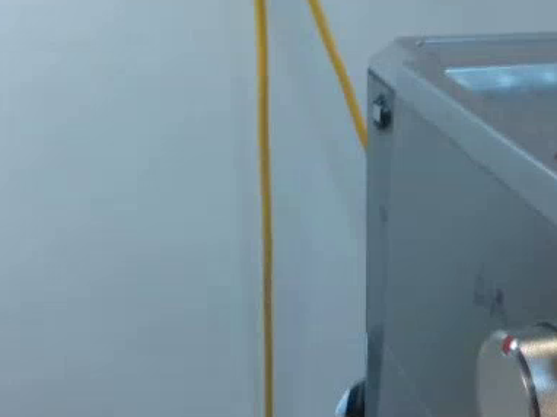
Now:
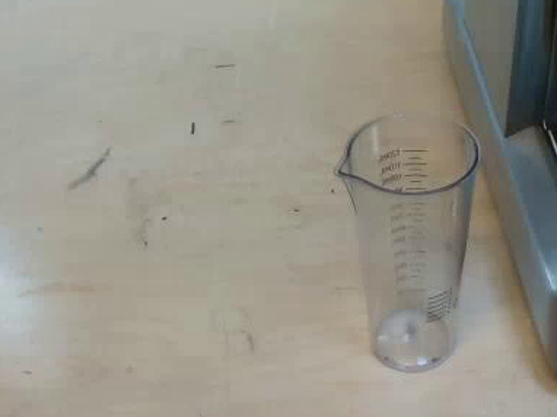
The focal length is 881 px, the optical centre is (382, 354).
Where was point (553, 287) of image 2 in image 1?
out of view
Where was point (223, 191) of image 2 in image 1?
out of view
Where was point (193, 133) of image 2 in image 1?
out of view
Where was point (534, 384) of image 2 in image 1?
out of view
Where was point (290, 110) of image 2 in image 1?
out of view
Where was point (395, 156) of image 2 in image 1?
out of view
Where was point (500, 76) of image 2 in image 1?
out of view
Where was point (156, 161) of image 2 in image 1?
out of view
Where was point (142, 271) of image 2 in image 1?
out of view
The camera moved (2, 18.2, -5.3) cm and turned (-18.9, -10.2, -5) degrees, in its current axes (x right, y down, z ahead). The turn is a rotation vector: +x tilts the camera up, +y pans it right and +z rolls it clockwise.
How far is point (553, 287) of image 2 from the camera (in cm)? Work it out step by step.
In image 1: out of view, so can't triangulate
Depth ≈ 38.3 cm
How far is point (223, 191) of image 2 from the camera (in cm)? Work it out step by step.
In image 1: out of view, so can't triangulate
Depth ≈ 50.8 cm
